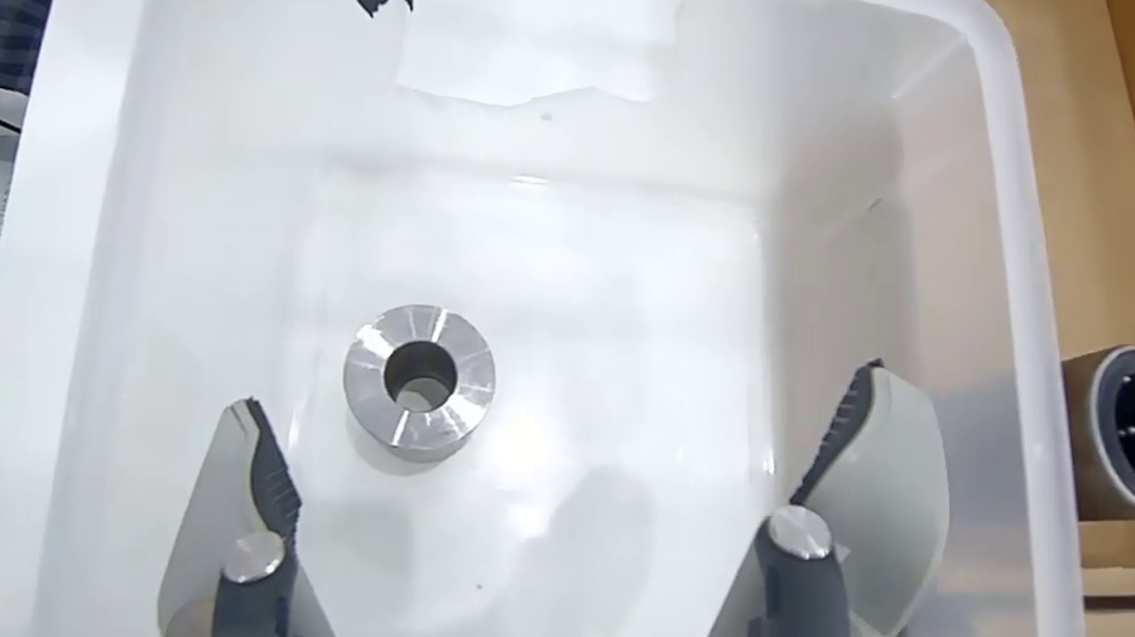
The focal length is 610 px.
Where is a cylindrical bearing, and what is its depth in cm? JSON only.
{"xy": [417, 375], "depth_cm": 16.0}
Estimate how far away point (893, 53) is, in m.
0.16
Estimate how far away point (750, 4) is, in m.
0.15
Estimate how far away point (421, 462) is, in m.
0.20
